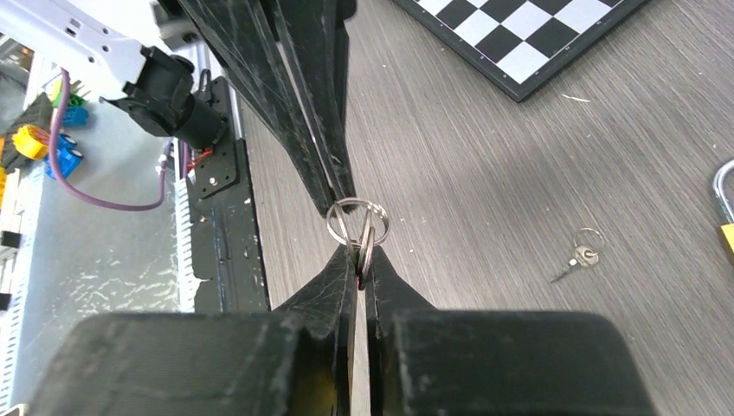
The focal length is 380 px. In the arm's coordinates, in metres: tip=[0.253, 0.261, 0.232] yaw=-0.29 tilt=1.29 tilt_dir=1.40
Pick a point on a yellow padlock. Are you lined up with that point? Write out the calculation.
Yellow padlock: at (717, 182)
Where the gripper would land if lowered vertically: (457, 313)
Error right in the image ≈ 0.207 m
Error up in the image ≈ 0.087 m
Image right, in the arm's axes = (cos(yaw), sin(yaw)) = (cos(-0.29), sin(-0.29)) = (0.958, -0.286)
Image up, in the arm's axes = (-sin(yaw), cos(yaw)) = (0.286, 0.958)
Move = error right × image right + error up × image up = 0.207 × (0.958, -0.286) + 0.087 × (0.286, 0.958) = (0.223, 0.024) m
Goal = tip + move = (0.253, 0.261) + (0.223, 0.024) = (0.476, 0.285) m
Distance to move = √(0.223² + 0.024²) = 0.224 m
Lined up (within 0.02 m)? 0.224 ≥ 0.02, so no
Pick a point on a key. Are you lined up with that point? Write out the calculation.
Key: at (584, 259)
Where the gripper would land if lowered vertically: (457, 313)
Error right in the image ≈ 0.109 m
Error up in the image ≈ 0.039 m
Image right, in the arm's axes = (cos(yaw), sin(yaw)) = (cos(-0.29), sin(-0.29)) = (0.958, -0.286)
Image up, in the arm's axes = (-sin(yaw), cos(yaw)) = (0.286, 0.958)
Move = error right × image right + error up × image up = 0.109 × (0.958, -0.286) + 0.039 × (0.286, 0.958) = (0.116, 0.006) m
Goal = tip + move = (0.253, 0.261) + (0.116, 0.006) = (0.369, 0.267) m
Distance to move = √(0.116² + 0.006²) = 0.116 m
Lined up (within 0.02 m)? 0.116 ≥ 0.02, so no
